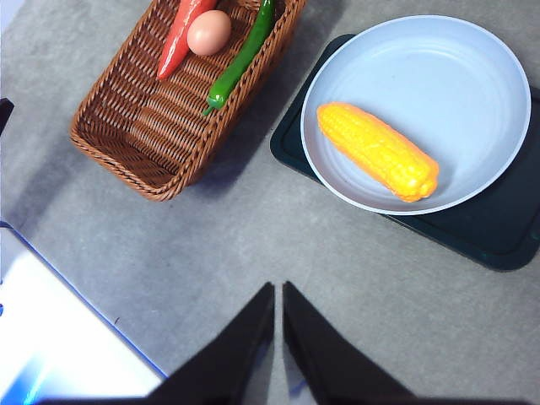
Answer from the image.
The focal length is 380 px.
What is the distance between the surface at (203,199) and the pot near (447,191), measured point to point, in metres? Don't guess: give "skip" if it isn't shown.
skip
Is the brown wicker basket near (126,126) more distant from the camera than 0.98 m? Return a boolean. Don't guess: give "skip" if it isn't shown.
False
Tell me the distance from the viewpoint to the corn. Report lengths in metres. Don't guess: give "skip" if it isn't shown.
Approximately 0.331 m
